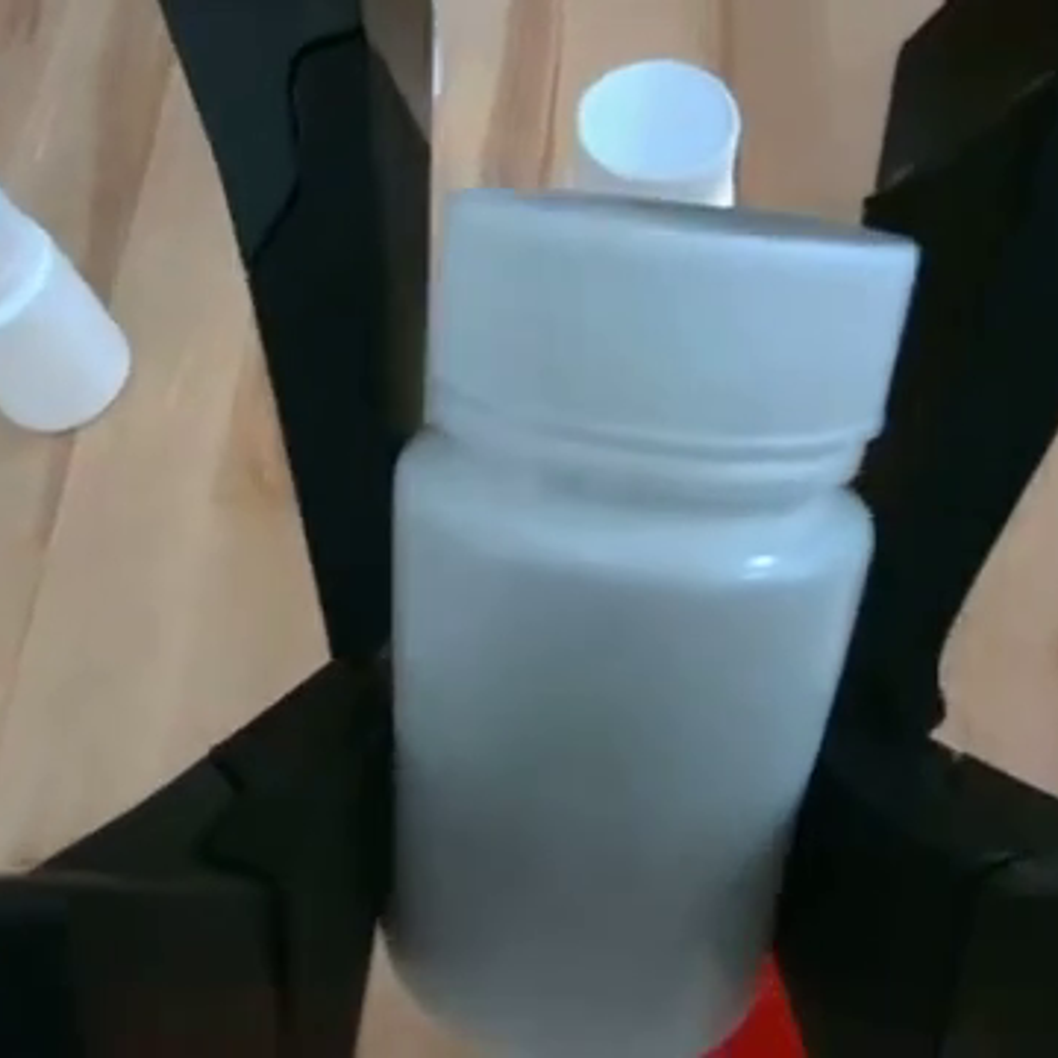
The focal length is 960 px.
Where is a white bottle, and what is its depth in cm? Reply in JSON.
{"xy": [630, 527], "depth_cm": 6.4}
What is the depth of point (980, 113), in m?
0.073
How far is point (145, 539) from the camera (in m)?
0.253
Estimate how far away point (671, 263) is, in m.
0.058
